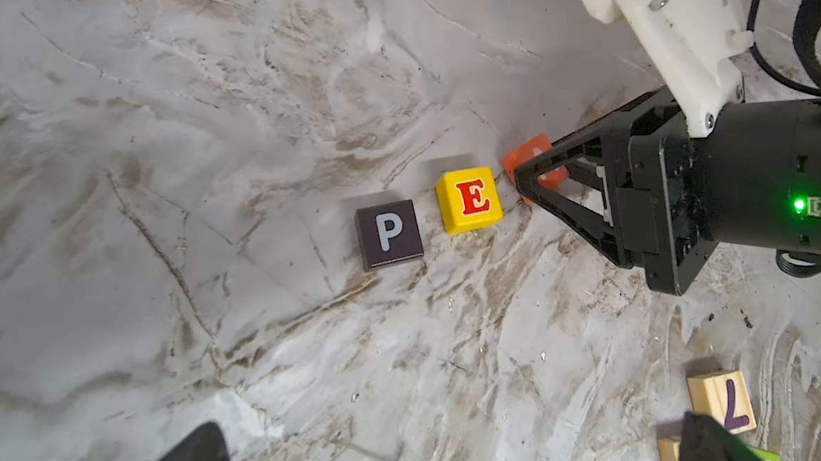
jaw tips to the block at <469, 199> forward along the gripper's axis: 161 millimetres.
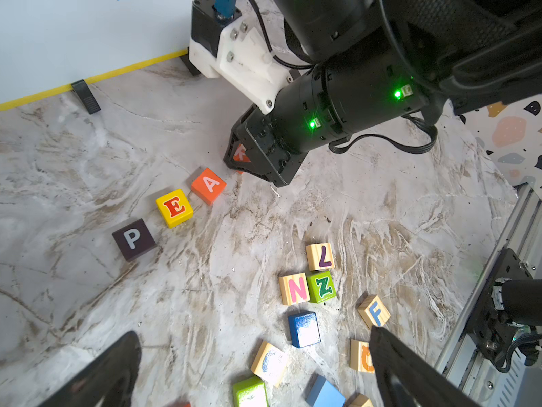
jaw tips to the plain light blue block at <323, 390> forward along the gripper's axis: 73 millimetres.
